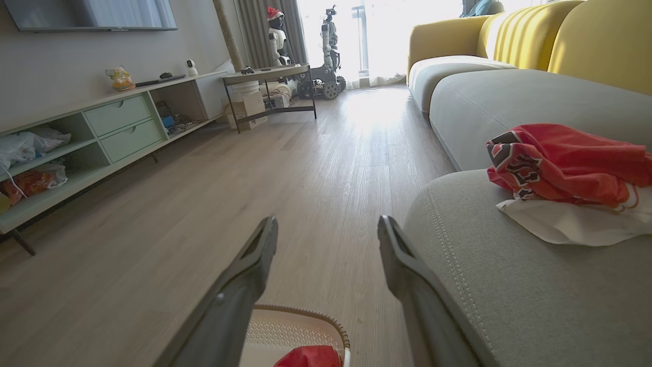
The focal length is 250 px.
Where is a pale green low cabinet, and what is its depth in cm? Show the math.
Location: (102, 132)
Endpoints: (90, 124), (147, 106)
Size in pixels = √((147 − 90)² + (124 − 106)²) = 60 px
Physical size ≈ 35.1 cm
Depth = focal length × physical size / size in pixels = 250 × 35.1 / 60 = 146.2 cm
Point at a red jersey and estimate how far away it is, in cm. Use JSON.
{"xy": [560, 165], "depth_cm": 27.6}
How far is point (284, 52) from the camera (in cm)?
347.1
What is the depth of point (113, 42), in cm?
182.7
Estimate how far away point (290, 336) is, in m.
0.493
